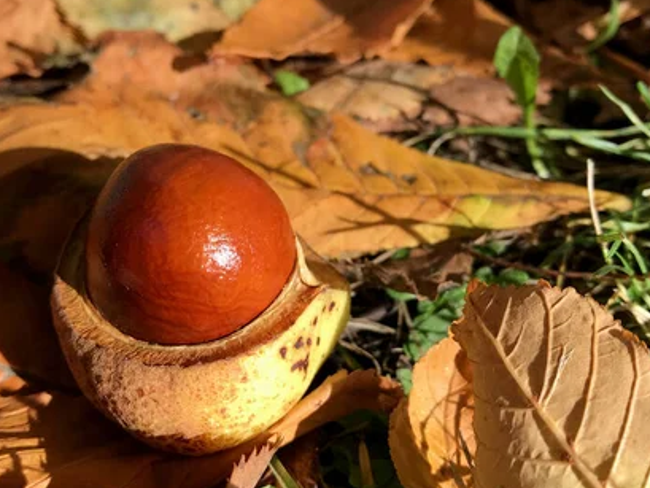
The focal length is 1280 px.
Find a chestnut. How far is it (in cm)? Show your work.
Location: (194, 301)
Endpoints: (140, 151), (242, 441)
Apparent size = √((242 - 140)² + (441 - 151)²) = 307 px
True size ≈ 4.6 cm
Distance = focal length × true size / apparent size = 1280 × 4.6 / 307 = 19.2 cm
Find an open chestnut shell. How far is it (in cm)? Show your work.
Location: (201, 371)
Endpoints: (70, 364), (331, 352)
Apparent size = √((331 - 70)² + (364 - 352)²) = 261 px
True size ≈ 4.0 cm
Distance = focal length × true size / apparent size = 1280 × 4.0 / 261 = 19.6 cm
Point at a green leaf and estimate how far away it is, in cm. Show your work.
Location: (518, 64)
Endpoints: (509, 29), (528, 105)
Apparent size = √((528 - 509)² + (105 - 29)²) = 78 px
True size ≈ 1.5 cm
Distance = focal length × true size / apparent size = 1280 × 1.5 / 78 = 24.6 cm
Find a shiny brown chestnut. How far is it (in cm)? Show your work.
Location: (186, 245)
Endpoints: (86, 267), (290, 223)
Apparent size = √((290 - 86)² + (267 - 223)²) = 209 px
True size ≈ 3.1 cm
Distance = focal length × true size / apparent size = 1280 × 3.1 / 209 = 19.0 cm
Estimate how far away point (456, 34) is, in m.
0.267
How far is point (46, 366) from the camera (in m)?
0.212
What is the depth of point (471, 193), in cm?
23.1
